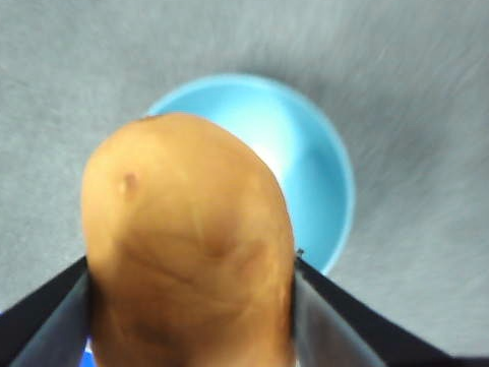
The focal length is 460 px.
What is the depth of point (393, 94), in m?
0.261
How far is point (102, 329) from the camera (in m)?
0.109
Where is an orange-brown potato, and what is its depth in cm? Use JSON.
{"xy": [189, 262], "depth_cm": 9.9}
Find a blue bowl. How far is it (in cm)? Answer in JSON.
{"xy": [310, 165], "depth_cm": 24.9}
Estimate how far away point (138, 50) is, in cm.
30.7
